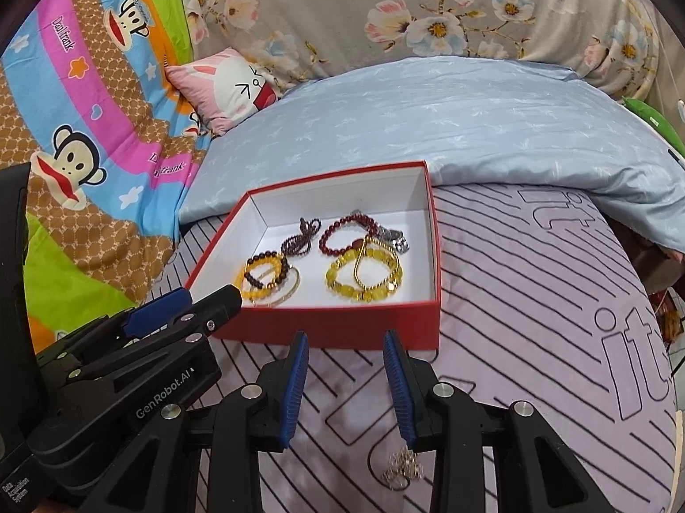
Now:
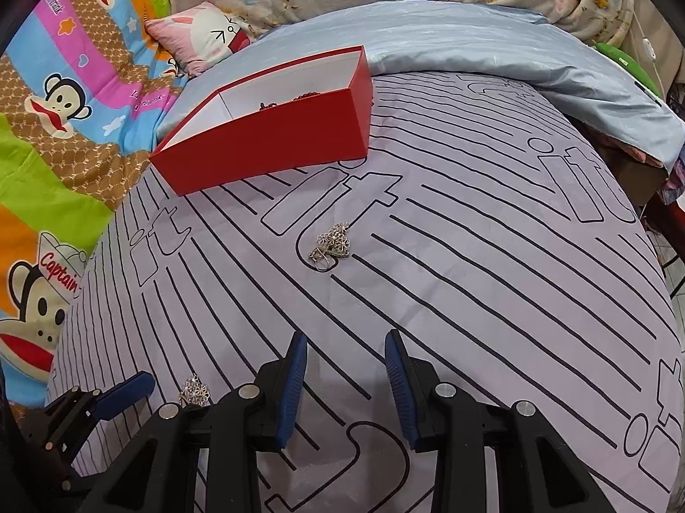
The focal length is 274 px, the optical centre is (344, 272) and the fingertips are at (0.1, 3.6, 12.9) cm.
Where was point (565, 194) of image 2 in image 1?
[617, 391]
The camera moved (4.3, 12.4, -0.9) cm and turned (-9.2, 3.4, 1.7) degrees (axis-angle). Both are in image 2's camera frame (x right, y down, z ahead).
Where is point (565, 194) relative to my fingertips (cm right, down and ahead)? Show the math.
Match in image 1: (617, 391)
Lens distortion: too large to triangulate
Estimated depth ~ 15.0 cm
Right of the camera ~ 16.6 cm
Down from the camera ~ -5.9 cm
Offset = (right, down, depth) - fingertips = (16.6, -5.9, 15.0) - (0.1, 3.6, 12.9) = (16.5, -9.5, 2.1) cm
Between the fingers? no
